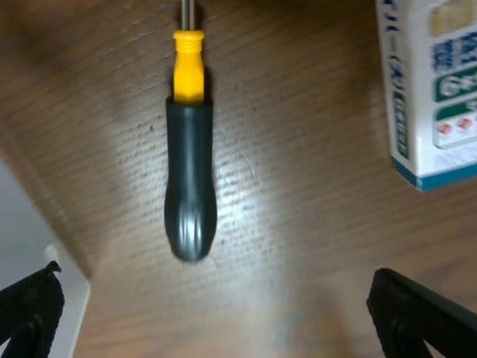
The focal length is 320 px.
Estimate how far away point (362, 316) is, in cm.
20.0
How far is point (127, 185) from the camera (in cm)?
15.1
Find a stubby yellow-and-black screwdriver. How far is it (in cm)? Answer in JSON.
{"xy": [190, 197], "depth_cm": 13.4}
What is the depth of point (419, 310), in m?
0.071
